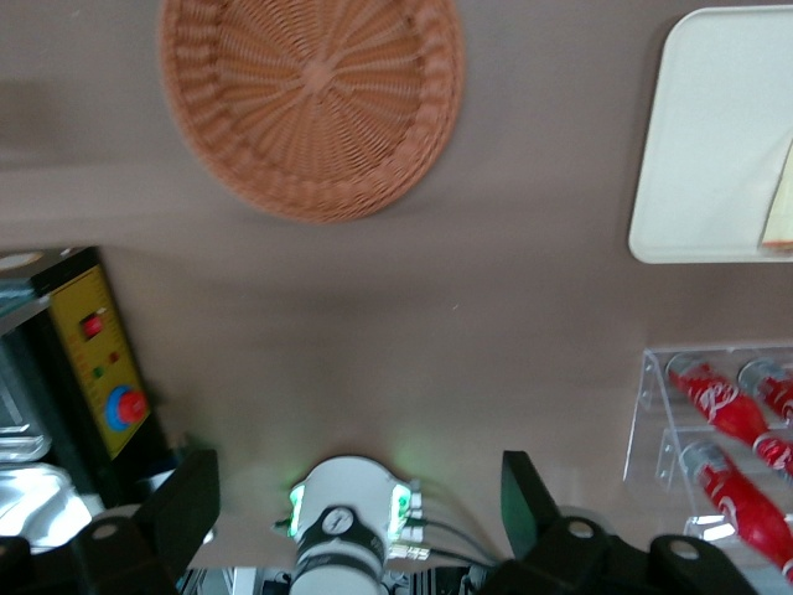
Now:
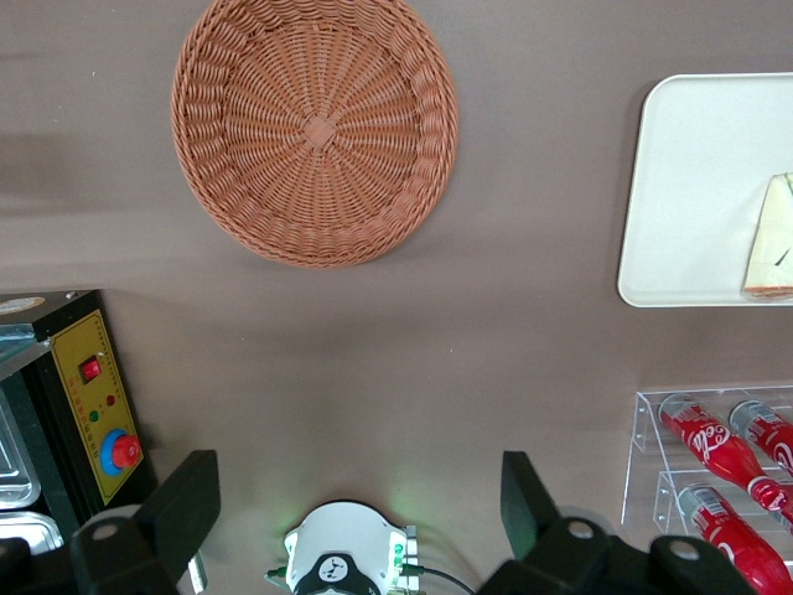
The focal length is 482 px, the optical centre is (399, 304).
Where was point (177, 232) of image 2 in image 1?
[173, 185]
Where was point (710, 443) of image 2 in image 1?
[717, 401]
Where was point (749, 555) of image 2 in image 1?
[750, 511]
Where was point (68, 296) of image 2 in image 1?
[65, 252]
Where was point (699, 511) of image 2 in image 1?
[702, 468]
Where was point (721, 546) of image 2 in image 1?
[723, 501]
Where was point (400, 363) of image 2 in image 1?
[404, 320]
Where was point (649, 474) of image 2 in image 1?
[654, 431]
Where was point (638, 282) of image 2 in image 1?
[651, 236]
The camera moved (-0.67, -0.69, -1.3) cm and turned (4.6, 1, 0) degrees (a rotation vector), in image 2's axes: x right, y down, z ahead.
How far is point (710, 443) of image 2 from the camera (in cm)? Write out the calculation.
In image 1: (717, 401)
Lens distortion: small
With the camera's turn undone = (717, 401) rotated by (-4.6, -1, 0) degrees = (711, 441)
Shift in y = 441 − 443 = -2 px, too small to triangulate
Estimated depth ≈ 55.9 cm
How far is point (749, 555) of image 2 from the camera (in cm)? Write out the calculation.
In image 1: (750, 511)
Lens distortion: small
With the camera's turn undone = (750, 511) rotated by (-4.6, -1, 0) degrees = (751, 556)
Shift in x = 751 − 749 = 2 px, too small to triangulate
Estimated depth ≈ 51.1 cm
